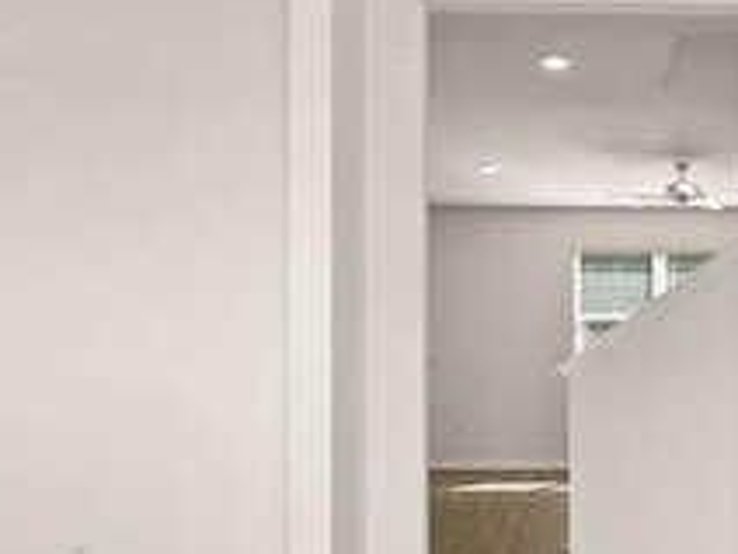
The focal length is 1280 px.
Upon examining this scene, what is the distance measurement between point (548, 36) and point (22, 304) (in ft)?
8.30

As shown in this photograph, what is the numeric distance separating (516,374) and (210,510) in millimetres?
7296

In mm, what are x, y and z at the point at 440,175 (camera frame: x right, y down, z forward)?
(542, -737, 9526)

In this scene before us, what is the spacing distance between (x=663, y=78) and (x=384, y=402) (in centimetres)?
298

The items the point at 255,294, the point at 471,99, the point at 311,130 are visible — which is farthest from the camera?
the point at 471,99

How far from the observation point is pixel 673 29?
4.99 m

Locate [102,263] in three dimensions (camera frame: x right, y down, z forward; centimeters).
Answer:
(-81, -4, 420)

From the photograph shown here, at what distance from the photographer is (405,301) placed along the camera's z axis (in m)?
3.98

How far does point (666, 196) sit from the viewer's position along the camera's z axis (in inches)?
395

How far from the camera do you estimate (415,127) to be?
4.01 meters

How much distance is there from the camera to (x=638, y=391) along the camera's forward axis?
531 centimetres

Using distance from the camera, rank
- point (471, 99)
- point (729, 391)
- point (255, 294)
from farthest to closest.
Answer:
point (471, 99) → point (729, 391) → point (255, 294)

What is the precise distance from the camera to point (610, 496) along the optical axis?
5.28 metres

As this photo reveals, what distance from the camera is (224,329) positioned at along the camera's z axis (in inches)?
162

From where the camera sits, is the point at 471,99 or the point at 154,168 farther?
the point at 471,99

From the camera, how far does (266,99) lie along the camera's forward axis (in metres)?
4.14

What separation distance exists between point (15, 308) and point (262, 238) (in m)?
0.80

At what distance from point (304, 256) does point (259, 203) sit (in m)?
0.67

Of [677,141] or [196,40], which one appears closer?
[196,40]

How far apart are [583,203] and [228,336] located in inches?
286

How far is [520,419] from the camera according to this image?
36.6ft

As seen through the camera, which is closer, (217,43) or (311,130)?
(311,130)

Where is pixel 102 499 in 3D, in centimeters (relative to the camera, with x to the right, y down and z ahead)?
(-81, 70, 416)
